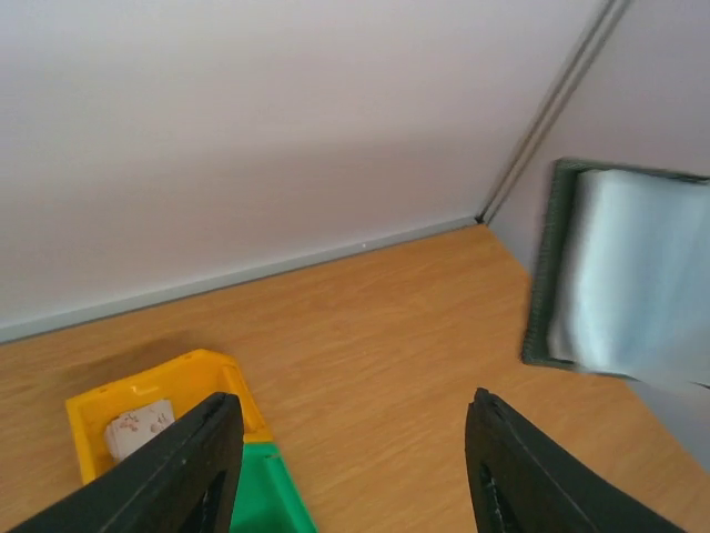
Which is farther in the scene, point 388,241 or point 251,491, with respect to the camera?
point 388,241

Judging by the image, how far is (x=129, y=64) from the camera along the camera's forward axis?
394mm

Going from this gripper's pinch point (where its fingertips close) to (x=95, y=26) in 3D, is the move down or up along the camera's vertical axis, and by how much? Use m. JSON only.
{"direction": "up", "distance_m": 0.233}

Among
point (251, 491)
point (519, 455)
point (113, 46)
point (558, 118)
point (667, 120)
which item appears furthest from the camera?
point (558, 118)

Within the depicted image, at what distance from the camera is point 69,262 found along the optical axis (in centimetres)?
52.2

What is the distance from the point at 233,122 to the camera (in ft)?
1.603

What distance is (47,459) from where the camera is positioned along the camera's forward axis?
0.461 meters

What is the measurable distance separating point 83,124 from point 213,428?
17.30 inches

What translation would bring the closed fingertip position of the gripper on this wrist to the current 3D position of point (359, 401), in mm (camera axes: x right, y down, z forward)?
(11, 152, 490)

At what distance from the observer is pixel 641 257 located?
0.207m

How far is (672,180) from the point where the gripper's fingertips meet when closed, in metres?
0.208

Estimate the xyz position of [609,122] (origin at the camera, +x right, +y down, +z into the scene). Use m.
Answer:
(0.406, -0.221, 0.676)

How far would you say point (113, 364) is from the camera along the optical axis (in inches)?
21.38

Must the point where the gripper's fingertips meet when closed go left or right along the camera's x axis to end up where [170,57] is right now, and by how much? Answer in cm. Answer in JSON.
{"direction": "left", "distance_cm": 17.2}

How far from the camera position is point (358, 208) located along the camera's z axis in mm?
715

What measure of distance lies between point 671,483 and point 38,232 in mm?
878

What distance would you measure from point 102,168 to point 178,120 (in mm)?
94

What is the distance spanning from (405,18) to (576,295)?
1.370 ft

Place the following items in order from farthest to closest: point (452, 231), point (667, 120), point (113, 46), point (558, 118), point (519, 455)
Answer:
point (452, 231) → point (558, 118) → point (667, 120) → point (113, 46) → point (519, 455)

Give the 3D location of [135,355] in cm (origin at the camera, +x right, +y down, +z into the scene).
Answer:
(-27.8, 11.9, 55.7)

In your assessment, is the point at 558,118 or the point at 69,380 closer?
the point at 69,380

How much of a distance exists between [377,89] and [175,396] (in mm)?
454

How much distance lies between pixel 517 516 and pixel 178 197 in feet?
1.738

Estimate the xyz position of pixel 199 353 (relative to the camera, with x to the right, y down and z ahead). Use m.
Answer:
(-0.176, 0.104, 0.501)

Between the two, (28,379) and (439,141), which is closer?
(28,379)

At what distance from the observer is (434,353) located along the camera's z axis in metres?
0.663

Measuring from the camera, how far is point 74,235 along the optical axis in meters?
0.498
